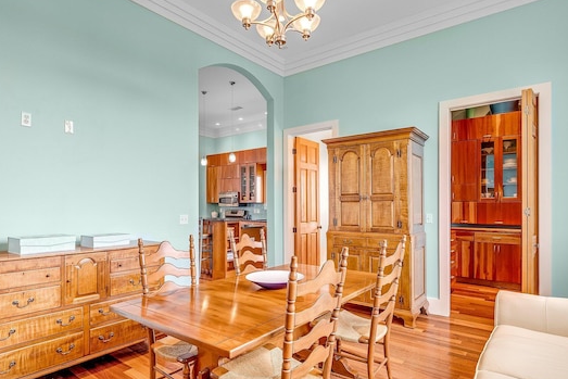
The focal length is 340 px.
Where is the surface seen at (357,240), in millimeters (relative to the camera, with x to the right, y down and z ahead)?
(822, 577, 3838)

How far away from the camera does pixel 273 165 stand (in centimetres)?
512

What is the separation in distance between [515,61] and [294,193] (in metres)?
3.00

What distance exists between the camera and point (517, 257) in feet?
16.7

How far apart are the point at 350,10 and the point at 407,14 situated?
701mm

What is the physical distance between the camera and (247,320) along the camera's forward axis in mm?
1561

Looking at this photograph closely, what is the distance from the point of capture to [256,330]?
1.45m

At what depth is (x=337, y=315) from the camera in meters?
1.63

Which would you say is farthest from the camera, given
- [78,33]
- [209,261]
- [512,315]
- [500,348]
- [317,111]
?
[209,261]

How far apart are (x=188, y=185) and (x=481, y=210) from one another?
15.1 feet

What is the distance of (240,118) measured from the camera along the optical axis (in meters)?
7.79

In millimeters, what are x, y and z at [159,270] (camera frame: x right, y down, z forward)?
(-826, 539, 2197)

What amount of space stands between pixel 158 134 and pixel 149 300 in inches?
83.3

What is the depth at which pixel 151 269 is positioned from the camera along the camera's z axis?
2.92 m

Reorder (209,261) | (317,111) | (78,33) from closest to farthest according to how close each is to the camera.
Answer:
(78,33), (317,111), (209,261)

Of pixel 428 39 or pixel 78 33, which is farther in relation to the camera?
pixel 428 39

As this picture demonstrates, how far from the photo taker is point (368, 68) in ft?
14.7

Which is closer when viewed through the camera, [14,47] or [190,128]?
[14,47]

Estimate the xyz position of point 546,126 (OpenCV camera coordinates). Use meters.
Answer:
(2.48, -0.59, 3.37)

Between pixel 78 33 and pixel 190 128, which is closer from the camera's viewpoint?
pixel 78 33

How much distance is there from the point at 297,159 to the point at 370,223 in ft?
6.10

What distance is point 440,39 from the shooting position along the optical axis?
4.02 m

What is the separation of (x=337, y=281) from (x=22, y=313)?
2091 mm
